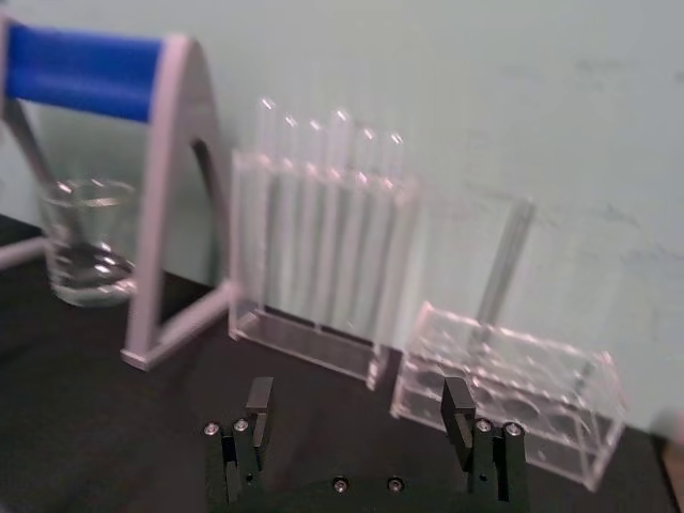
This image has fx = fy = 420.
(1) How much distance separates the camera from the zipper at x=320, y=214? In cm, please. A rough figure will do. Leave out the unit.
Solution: Not in this picture
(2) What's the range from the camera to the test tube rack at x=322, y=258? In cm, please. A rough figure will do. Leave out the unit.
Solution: 44
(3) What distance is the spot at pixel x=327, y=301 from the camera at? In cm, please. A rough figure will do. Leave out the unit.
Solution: 46
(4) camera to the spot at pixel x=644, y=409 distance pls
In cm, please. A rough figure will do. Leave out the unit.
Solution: 36
